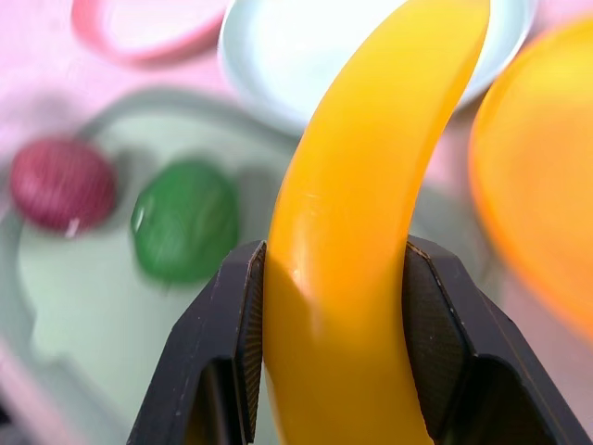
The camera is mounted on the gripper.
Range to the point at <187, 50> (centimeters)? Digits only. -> 29
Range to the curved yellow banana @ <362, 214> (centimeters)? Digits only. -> 8
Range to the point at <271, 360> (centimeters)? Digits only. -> 8
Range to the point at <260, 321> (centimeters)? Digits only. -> 8
